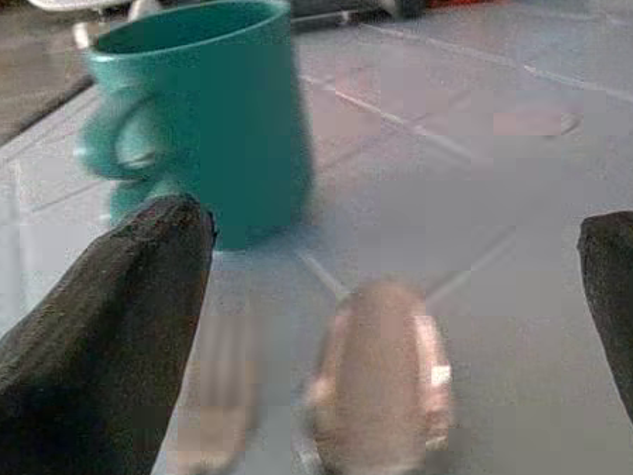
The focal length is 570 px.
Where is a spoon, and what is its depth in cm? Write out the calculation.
Location: (378, 393)
Endpoints: (305, 392), (451, 426)
Size in pixels = √((451 - 305)² + (426 - 392)²) = 150 px
Physical size ≈ 4.4 cm
Depth = focal length · physical size / size in pixels = 570 · 4.4 / 150 = 16.7 cm
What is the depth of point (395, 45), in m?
0.478
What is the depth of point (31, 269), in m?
0.260
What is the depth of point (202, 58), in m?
0.202
